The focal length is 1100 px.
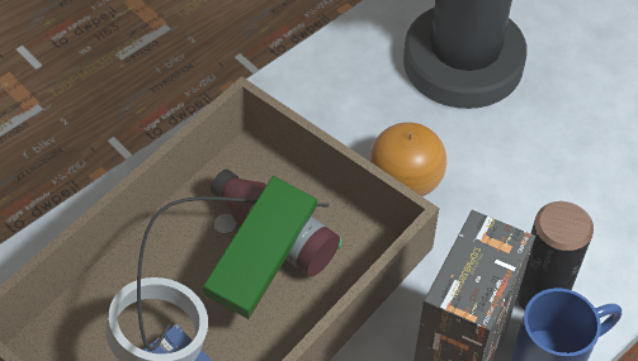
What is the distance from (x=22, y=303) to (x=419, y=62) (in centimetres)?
50.1

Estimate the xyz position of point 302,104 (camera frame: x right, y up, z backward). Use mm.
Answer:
(-19, 86, -1237)

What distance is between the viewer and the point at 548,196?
3.821ft

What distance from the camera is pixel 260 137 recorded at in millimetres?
1204

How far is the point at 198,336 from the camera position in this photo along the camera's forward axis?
1003mm

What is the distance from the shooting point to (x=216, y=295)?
1031 mm

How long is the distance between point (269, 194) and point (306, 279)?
0.100 m

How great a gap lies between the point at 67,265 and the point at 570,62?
61.3 cm

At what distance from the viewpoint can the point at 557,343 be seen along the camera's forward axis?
1061 millimetres

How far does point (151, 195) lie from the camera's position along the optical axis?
112.9cm

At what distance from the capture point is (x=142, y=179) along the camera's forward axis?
109.7 cm

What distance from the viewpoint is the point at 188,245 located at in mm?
1127

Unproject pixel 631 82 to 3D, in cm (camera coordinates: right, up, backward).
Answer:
(35.6, 11.1, -125.5)
